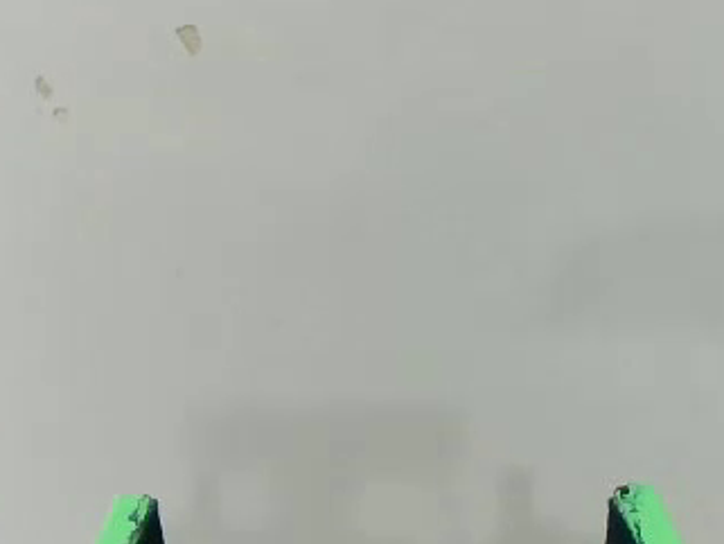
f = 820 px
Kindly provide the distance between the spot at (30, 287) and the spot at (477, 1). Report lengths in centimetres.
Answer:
Close to 18.7 centimetres.
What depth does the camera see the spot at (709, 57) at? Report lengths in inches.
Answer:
Depth: 9.9 inches.
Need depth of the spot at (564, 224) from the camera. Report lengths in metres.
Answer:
Approximately 0.254 metres.
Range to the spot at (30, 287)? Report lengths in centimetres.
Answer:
It's roughly 28.1 centimetres from the lens.
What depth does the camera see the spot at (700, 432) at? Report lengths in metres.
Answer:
0.240 metres.
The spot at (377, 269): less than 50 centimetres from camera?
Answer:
yes
